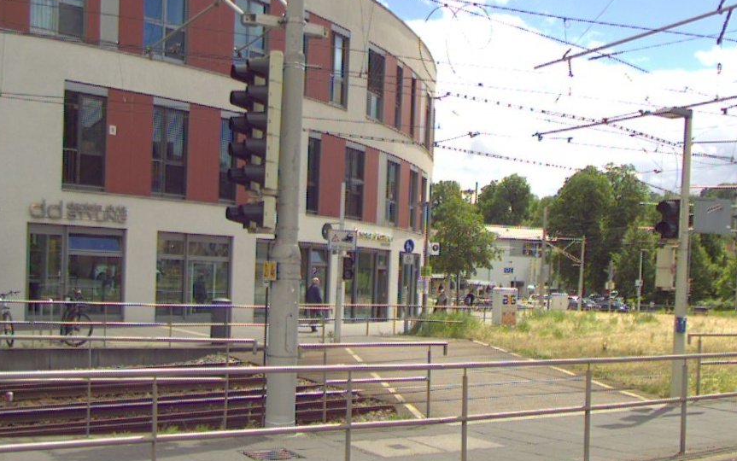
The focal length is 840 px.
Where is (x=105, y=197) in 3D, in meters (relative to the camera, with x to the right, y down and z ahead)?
(-7.71, -0.94, 24.08)

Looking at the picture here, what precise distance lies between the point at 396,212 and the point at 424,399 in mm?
26743

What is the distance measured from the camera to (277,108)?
904 centimetres

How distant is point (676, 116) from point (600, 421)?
475 cm

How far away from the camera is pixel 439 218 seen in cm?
5986

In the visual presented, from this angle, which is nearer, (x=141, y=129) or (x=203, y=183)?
(x=141, y=129)

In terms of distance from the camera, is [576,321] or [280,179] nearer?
[280,179]

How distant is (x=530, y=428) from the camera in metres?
9.32

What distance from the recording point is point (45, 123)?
22912 mm

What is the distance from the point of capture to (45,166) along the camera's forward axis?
75.1ft

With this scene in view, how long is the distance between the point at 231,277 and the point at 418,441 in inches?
777

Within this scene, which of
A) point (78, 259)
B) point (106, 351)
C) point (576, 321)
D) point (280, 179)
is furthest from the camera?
point (78, 259)

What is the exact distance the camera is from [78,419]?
9.85 metres

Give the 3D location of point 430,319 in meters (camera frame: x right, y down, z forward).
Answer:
(1.84, 2.63, 25.90)

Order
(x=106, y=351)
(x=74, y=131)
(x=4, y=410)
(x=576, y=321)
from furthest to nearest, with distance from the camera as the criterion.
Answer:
1. (x=576, y=321)
2. (x=74, y=131)
3. (x=106, y=351)
4. (x=4, y=410)

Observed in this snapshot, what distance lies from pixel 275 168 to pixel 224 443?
9.35 ft

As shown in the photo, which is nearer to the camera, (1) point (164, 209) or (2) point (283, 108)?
(2) point (283, 108)

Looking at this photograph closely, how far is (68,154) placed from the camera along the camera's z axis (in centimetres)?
2383

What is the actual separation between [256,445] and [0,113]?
56.7ft

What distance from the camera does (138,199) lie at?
24830mm

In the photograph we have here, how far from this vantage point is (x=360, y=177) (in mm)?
34127

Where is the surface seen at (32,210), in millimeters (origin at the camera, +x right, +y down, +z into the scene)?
(-9313, -564, 22617)

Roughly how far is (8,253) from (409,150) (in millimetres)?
21382
